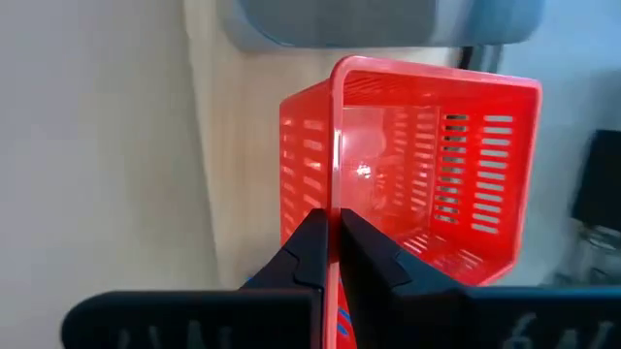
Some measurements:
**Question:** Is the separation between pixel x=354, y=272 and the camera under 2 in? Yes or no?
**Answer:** No

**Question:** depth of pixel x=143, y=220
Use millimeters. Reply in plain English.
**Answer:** The camera is separated from pixel x=143, y=220 by 238 mm.

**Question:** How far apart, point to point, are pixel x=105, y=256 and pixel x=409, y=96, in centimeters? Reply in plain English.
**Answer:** The vector from pixel x=105, y=256 to pixel x=409, y=96 has a length of 24 cm.

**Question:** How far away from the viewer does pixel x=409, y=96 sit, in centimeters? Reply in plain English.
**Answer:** The z-distance from the camera to pixel x=409, y=96 is 17 cm.

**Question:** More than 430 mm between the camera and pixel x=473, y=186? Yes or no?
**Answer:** No

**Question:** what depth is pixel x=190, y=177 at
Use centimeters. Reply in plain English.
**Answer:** Pixel x=190, y=177 lies at roughly 25 cm from the camera.

